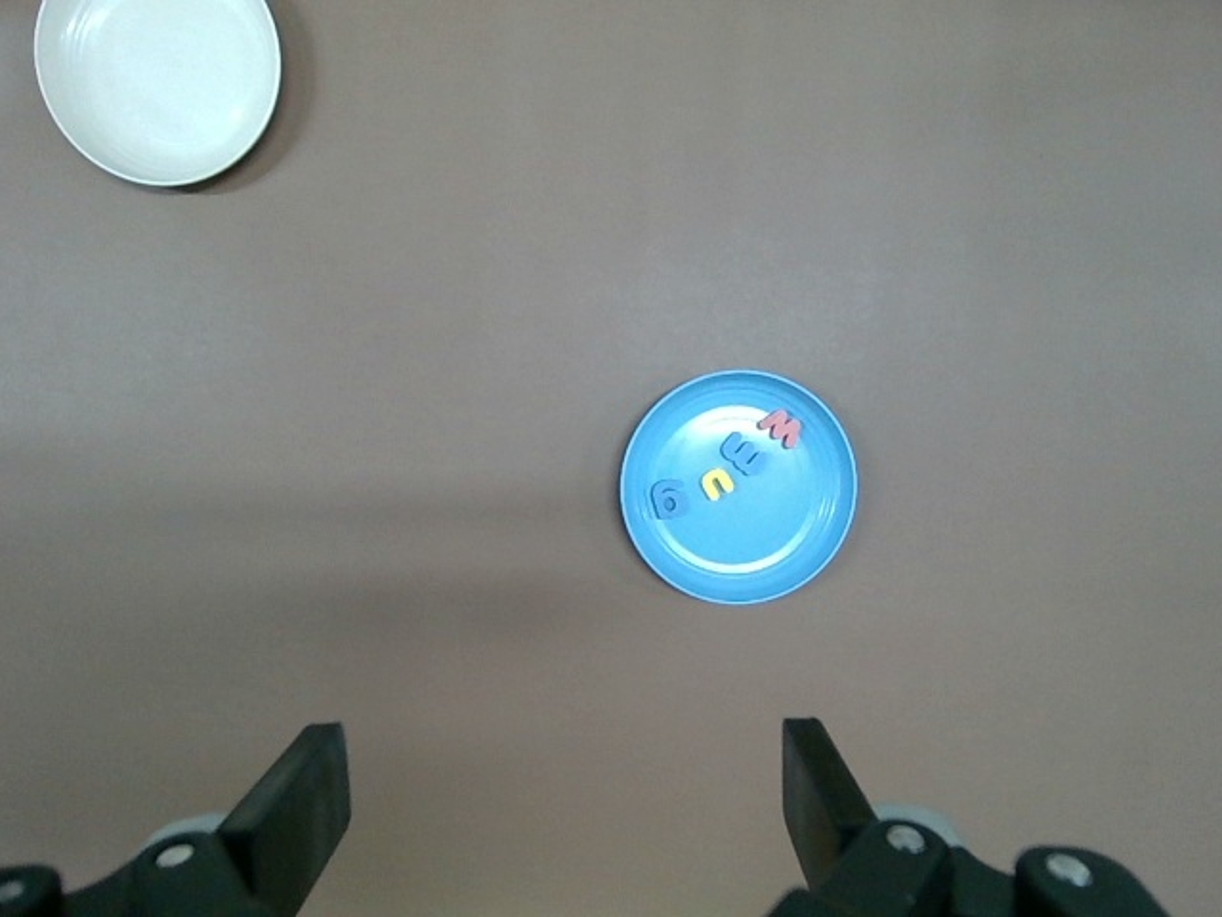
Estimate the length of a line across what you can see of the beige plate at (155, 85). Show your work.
Actual size ≈ 18.7 cm
Opposite edges: (42, 94), (277, 94)
Apparent size = 277 − 42 = 235 px
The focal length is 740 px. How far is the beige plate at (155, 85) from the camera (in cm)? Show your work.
Depth = focal length × actual size ÷ apparent size = 740 × 18.7 ÷ 235 = 58.9 cm
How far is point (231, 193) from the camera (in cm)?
62.2
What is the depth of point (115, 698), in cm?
65.9
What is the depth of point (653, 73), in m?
0.609
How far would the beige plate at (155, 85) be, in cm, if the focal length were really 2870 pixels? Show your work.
Depth = focal length × actual size ÷ apparent size = 2870 × 18.7 ÷ 235 = 228.4 cm
